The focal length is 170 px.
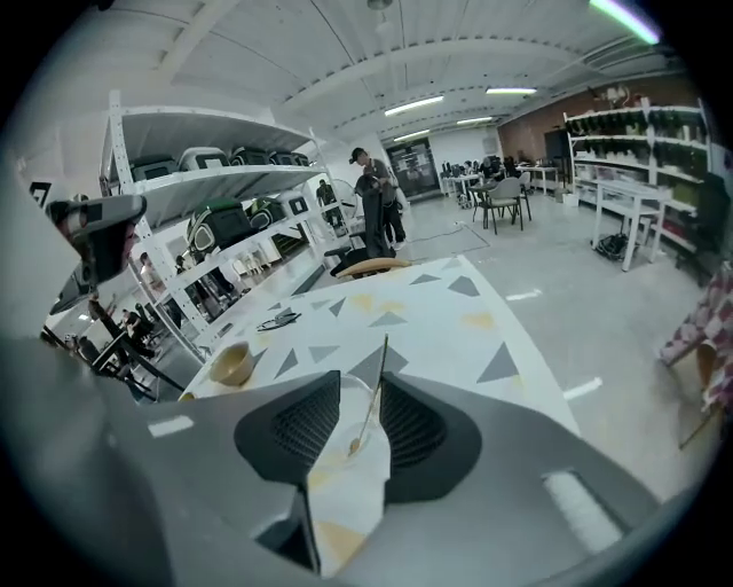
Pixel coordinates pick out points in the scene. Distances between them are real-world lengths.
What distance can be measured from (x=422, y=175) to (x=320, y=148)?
13.570 feet

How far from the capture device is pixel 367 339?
0.300m

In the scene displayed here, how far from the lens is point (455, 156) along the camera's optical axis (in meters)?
3.958

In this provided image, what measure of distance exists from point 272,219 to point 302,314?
3.154 feet

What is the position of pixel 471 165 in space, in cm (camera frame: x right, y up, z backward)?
(298.0, 341.8, -374.0)

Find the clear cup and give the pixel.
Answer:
[347,404]

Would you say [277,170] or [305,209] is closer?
[277,170]

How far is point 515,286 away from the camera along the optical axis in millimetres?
1189

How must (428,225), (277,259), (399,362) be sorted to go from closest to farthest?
1. (399,362)
2. (428,225)
3. (277,259)

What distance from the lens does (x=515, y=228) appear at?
196.0 cm

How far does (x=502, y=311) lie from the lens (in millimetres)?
245

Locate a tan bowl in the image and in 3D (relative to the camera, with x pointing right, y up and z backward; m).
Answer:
[229,362], at (-0.319, -0.176, -0.332)

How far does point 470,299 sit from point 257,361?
46.8 cm

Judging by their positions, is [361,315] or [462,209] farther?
[462,209]

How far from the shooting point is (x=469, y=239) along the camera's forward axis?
219.1 cm

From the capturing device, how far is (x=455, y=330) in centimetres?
25.1

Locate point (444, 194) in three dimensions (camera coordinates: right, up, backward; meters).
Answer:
(2.516, 2.934, -4.693)

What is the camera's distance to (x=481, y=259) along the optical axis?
5.525 feet

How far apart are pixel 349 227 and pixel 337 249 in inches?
33.79

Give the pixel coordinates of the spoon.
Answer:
(381,364)
